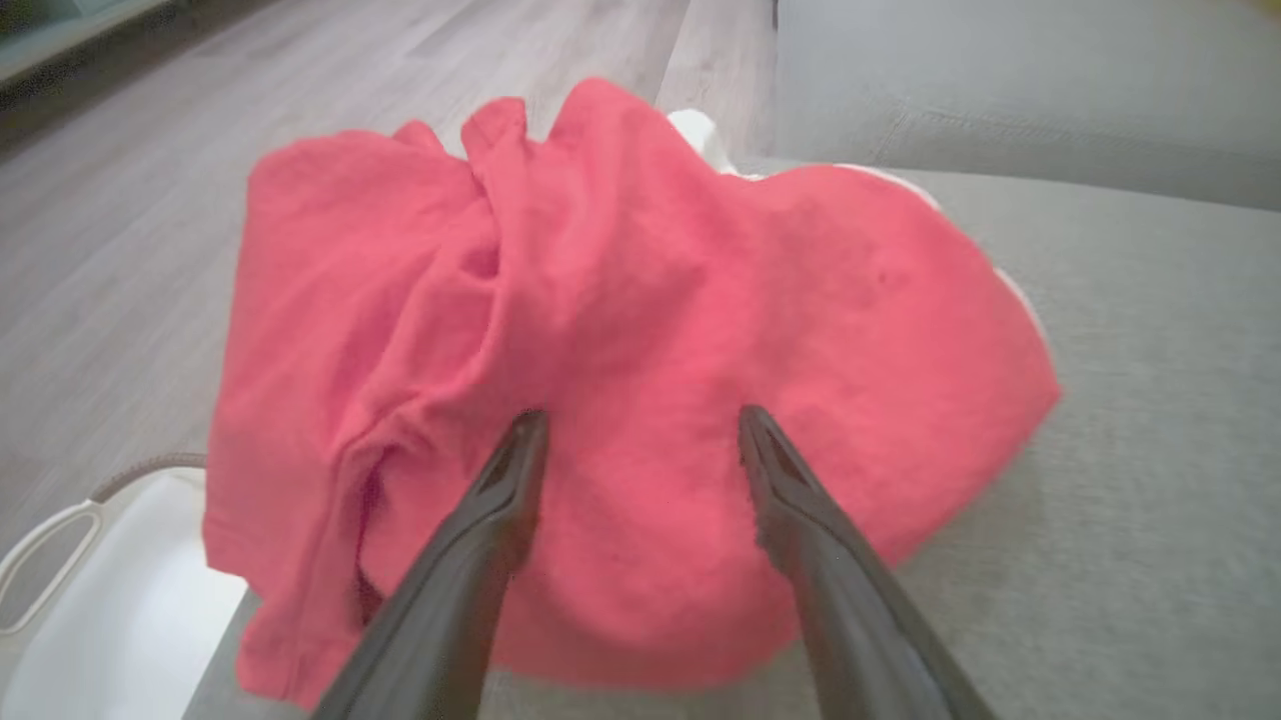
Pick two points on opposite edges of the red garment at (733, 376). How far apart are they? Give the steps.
Physical size ≈ 21.3 cm
Endpoints: (216, 406), (1050, 359)
Size in the image = sqrt((1050 - 216)^2 + (406 - 359)^2) = 835 px
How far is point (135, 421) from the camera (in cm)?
62.8
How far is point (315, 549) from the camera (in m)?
0.10
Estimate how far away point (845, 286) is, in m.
0.13
